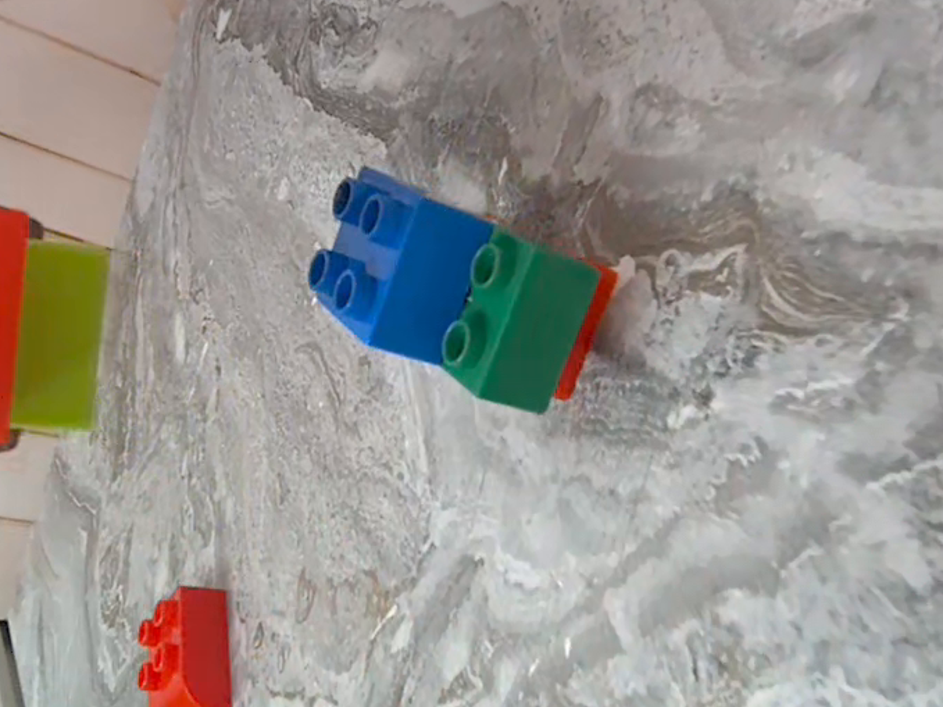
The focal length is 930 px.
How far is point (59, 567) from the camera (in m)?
0.575
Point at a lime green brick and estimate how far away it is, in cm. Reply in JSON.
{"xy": [68, 271], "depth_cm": 16.1}
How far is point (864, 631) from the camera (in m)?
0.156
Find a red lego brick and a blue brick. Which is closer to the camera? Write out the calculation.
Red lego brick: at (188, 629), depth ≈ 34.9 cm
Blue brick: at (392, 277), depth ≈ 19.9 cm
Compare the depths: 19.9 < 34.9
Closer to the camera: blue brick
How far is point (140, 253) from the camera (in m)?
0.578
